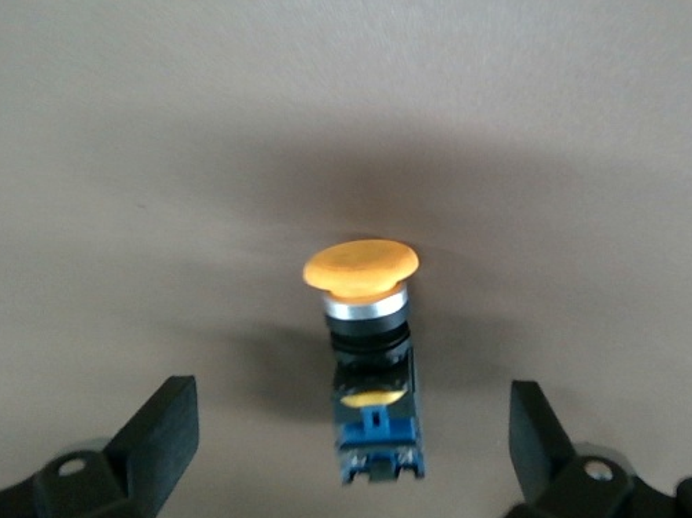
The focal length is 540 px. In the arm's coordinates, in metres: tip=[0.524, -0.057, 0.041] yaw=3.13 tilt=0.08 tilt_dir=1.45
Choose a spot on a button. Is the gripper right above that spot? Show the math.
Button: at (363, 335)
Where the gripper would land: (361, 368)
Gap right in the image ≈ 0.001 m
Gap up in the image ≈ 0.012 m
Image right, in the arm's axes = (cos(yaw), sin(yaw)) = (cos(3.13), sin(3.13)) = (-1.000, 0.012)
Image up, in the arm's axes = (-sin(yaw), cos(yaw)) = (-0.012, -1.000)
Move = gap right × image right + gap up × image up = 0.001 × (-1.000, 0.012) + 0.012 × (-0.012, -1.000) = (-0.001, -0.012) m
New position = tip + move = (0.524, -0.057) + (-0.001, -0.012) = (0.523, -0.069) m
Length of the move = √((-0.001)² + (-0.012)²) = 0.012 m
Lined up (within 0.02 m)? 0.012 < 0.02, so yes
